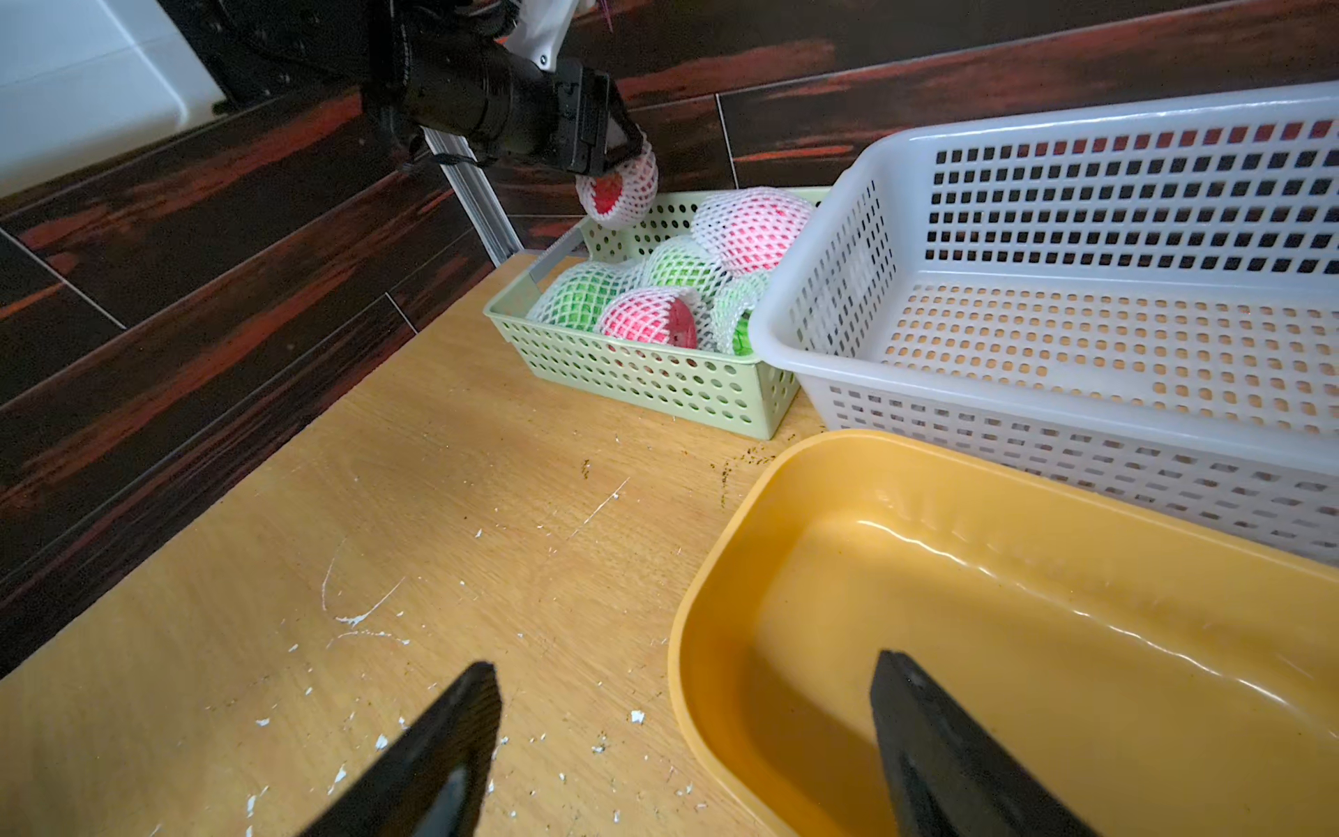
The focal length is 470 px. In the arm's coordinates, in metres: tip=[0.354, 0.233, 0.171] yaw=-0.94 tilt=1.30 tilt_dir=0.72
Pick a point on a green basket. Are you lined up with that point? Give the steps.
Green basket: pixel (732, 393)
Going straight down, the gripper lands at: (759, 794)
Gap right in the picture ≈ 0.004 m
Gap up in the picture ≈ 0.209 m
Picture right, in the arm's axes = (cos(yaw), sin(yaw)) = (cos(-0.94), sin(-0.94)) = (0.590, -0.808)
Picture up, in the arm's axes = (-sin(yaw), cos(yaw)) = (0.808, 0.590)
Move = gap right * picture right + gap up * picture up = 0.004 * (0.590, -0.808) + 0.209 * (0.808, 0.590) = (0.171, 0.120) m
Goal = tip + move = (0.354, 0.233) + (0.171, 0.120) = (0.525, 0.353) m
Distance to move = sqrt(0.171^2 + 0.120^2) = 0.209 m
Lined up (within 0.02 m)? 0.209 >= 0.02, so no
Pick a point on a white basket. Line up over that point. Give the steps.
White basket: pixel (1053, 294)
Going straight down, the gripper lands at: (759, 794)
Gap right in the picture ≈ 0.246 m
Gap up in the picture ≈ 0.282 m
Picture right, in the arm's axes = (cos(yaw), sin(yaw)) = (cos(-0.94), sin(-0.94)) = (0.590, -0.808)
Picture up, in the arm's axes = (-sin(yaw), cos(yaw)) = (0.808, 0.590)
Move = gap right * picture right + gap up * picture up = 0.246 * (0.590, -0.808) + 0.282 * (0.808, 0.590) = (0.373, -0.032) m
Goal = tip + move = (0.354, 0.233) + (0.373, -0.032) = (0.727, 0.201) m
Distance to move = sqrt(0.373^2 + (-0.032)^2) = 0.374 m
Lined up before moving (within 0.02 m)? 0.374 >= 0.02, so no
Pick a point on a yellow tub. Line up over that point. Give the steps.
Yellow tub: pixel (1132, 640)
Going straight down, the gripper lands at: (759, 794)
Gap right in the picture ≈ 0.161 m
Gap up in the picture ≈ 0.054 m
Picture right, in the arm's axes = (cos(yaw), sin(yaw)) = (cos(-0.94), sin(-0.94)) = (0.590, -0.808)
Picture up, in the arm's axes = (-sin(yaw), cos(yaw)) = (0.808, 0.590)
Move = gap right * picture right + gap up * picture up = 0.161 * (0.590, -0.808) + 0.054 * (0.808, 0.590) = (0.139, -0.098) m
Goal = tip + move = (0.354, 0.233) + (0.139, -0.098) = (0.493, 0.135) m
Distance to move = sqrt(0.139^2 + (-0.098)^2) = 0.170 m
Lined up before moving (within 0.02 m)? 0.170 >= 0.02, so no
